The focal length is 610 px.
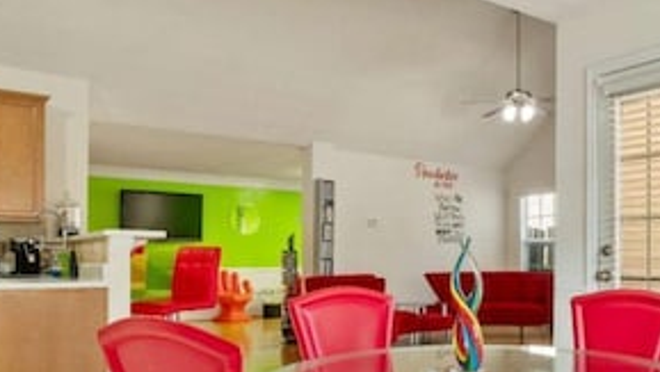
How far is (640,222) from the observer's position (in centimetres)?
322

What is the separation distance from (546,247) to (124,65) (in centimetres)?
653

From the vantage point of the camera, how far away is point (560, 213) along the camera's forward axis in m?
3.66

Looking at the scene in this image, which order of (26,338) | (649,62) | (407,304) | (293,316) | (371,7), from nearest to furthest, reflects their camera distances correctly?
1. (293,316)
2. (649,62)
3. (26,338)
4. (371,7)
5. (407,304)

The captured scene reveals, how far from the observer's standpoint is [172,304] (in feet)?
20.3

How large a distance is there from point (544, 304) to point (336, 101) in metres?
3.55

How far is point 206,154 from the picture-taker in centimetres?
981

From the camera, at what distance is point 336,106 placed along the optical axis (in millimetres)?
7766

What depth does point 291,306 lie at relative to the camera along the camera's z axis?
2193mm

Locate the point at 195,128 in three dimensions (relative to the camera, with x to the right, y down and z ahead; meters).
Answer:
(-1.45, -0.61, 7.52)

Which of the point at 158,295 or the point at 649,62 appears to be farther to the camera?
the point at 158,295

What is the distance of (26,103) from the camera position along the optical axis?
579cm

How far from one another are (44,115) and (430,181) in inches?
205

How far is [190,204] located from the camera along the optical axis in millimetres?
11035

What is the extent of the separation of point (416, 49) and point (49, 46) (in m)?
3.59

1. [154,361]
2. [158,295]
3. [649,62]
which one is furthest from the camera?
[158,295]

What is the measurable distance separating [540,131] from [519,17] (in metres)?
2.81

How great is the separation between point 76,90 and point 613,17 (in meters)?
4.88

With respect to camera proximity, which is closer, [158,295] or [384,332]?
[384,332]

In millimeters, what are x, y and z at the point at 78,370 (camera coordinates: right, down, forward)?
(-1481, 1142, 3939)

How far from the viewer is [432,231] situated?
30.2 ft

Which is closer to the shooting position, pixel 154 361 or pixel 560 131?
pixel 154 361

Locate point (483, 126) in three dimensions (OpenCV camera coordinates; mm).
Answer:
(2284, -861, 8887)
